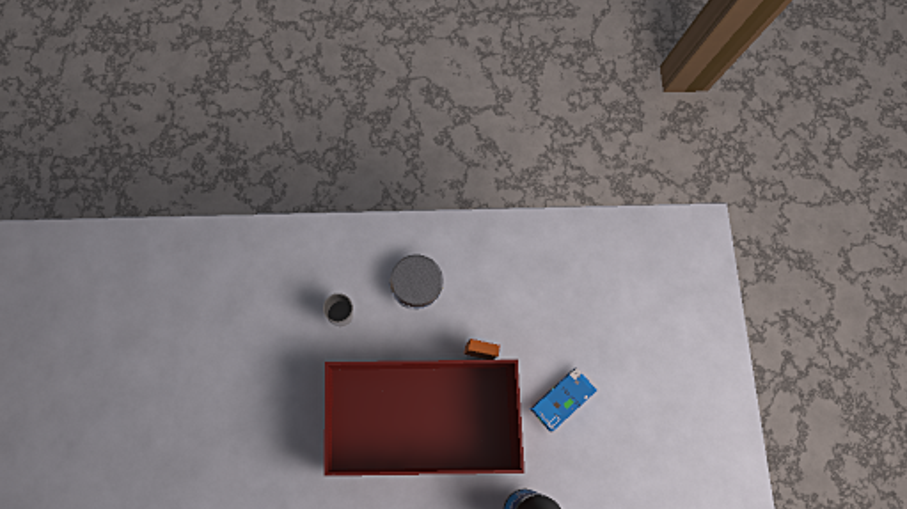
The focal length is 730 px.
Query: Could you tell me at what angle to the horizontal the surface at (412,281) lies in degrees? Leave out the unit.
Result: 0
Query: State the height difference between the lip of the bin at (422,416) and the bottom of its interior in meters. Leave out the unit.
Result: 0.089
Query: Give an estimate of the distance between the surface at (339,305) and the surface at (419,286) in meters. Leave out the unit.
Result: 0.134
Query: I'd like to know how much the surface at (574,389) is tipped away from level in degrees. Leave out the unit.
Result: 1
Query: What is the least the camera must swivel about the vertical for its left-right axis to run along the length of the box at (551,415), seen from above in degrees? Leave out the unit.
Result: 41
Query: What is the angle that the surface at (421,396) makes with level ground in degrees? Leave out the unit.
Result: 0
